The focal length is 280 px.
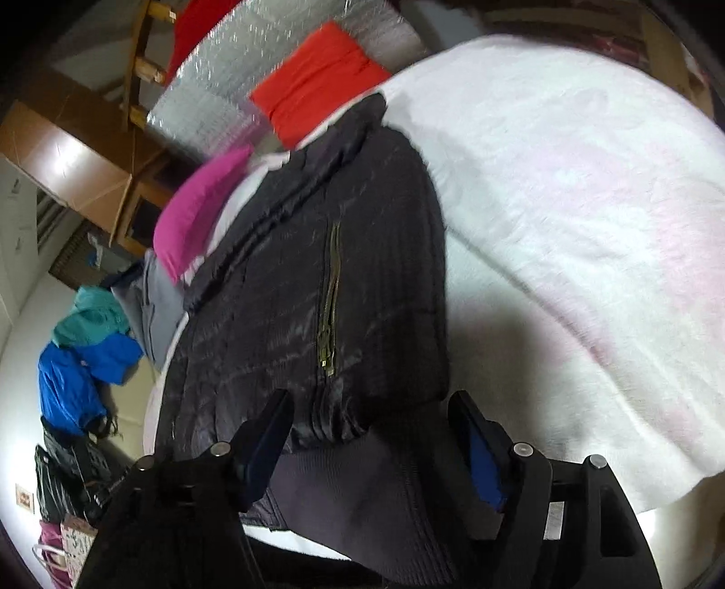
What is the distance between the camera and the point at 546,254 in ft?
0.372

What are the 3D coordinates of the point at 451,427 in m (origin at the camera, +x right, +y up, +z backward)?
(0.033, -0.044, -0.102)

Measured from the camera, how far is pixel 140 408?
22.68 inches

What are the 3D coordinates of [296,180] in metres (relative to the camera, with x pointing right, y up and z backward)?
(-0.086, 0.167, -0.301)

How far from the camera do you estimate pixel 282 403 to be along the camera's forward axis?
0.102 metres

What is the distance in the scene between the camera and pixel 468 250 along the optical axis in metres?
0.145

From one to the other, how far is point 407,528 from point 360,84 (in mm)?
822

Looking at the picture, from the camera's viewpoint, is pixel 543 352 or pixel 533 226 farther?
pixel 533 226

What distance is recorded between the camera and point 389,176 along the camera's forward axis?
196mm

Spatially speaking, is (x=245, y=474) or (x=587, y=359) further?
(x=587, y=359)

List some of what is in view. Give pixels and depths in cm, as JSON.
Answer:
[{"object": "ribbed hem", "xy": [354, 489], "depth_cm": 10.6}]

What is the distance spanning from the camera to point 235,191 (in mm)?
588

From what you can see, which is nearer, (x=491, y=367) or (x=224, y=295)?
(x=491, y=367)

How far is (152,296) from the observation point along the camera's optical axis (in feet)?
2.236

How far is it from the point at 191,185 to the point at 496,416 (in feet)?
2.506

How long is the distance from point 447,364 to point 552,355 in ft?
0.154

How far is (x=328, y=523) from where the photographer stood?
111mm

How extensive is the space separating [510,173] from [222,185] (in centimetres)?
63.1
